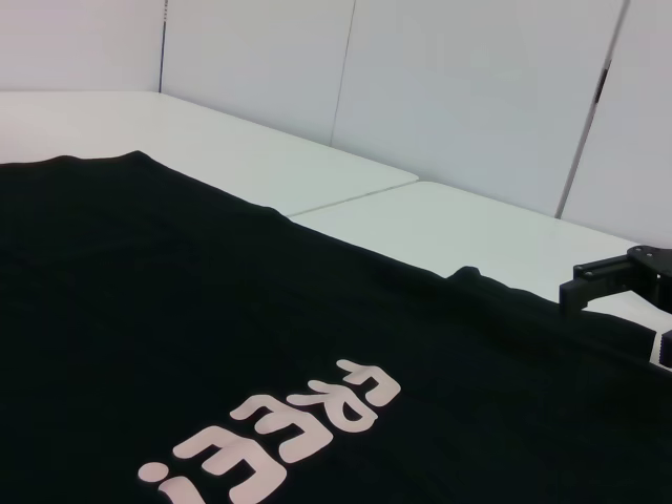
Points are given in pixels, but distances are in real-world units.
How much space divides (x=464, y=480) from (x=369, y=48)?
26.66 inches

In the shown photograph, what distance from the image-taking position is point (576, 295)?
40.6 cm

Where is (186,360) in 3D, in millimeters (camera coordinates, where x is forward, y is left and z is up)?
(370, 82, -61)

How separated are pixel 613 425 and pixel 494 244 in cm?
31.3

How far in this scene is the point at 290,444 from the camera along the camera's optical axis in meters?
0.314

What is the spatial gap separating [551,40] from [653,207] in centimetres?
22.4

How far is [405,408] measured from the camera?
1.186 feet

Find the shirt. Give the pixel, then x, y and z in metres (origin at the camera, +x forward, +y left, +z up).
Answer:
[159,316], at (0.410, 0.108, -0.039)

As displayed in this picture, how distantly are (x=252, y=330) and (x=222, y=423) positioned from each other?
0.097 metres

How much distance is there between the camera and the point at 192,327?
1.326 feet

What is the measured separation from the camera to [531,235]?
2.357 feet

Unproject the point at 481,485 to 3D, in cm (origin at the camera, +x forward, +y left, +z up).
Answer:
(31.4, -7.4, -11.2)

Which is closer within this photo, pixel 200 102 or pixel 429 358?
pixel 429 358

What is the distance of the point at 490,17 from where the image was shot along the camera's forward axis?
775mm

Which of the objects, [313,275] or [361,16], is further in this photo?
[361,16]

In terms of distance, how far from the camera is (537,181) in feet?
2.611

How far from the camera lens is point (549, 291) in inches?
22.63

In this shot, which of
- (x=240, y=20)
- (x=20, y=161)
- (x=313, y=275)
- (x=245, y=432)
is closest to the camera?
(x=245, y=432)
